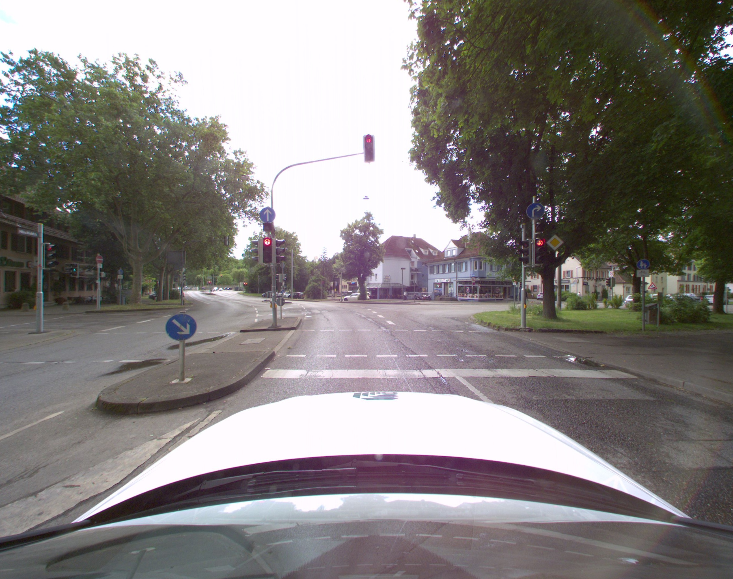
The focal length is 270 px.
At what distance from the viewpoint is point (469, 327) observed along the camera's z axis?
11.5 meters

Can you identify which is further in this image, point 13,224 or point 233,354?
point 13,224

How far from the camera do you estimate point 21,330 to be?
452 inches

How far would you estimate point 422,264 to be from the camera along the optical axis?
61361mm

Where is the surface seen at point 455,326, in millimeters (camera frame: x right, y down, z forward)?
(3612, 1634, 11803)

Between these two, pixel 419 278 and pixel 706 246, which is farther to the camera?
pixel 419 278

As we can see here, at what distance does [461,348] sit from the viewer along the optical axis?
23.2ft

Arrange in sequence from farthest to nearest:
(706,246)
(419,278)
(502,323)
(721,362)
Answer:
(419,278)
(706,246)
(502,323)
(721,362)

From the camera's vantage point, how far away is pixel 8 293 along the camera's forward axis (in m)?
21.0

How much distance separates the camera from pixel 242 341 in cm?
824

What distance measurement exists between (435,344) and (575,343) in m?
4.12

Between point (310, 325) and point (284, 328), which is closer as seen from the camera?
point (284, 328)

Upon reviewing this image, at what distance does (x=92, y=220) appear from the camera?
77.2 feet

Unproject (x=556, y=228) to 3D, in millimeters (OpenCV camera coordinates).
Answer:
(9019, -2864, 13392)

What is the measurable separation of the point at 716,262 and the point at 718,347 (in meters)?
15.9

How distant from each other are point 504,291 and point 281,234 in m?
54.7

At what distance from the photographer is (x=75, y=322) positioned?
48.2ft

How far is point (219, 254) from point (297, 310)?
27222 millimetres

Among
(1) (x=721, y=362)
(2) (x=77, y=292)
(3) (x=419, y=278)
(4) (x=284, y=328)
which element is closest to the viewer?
(1) (x=721, y=362)

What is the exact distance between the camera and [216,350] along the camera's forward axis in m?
7.04

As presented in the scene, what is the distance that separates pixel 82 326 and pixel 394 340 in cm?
1505

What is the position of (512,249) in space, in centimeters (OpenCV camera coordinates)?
(721, -193, 1406)

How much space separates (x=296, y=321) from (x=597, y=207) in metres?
13.1
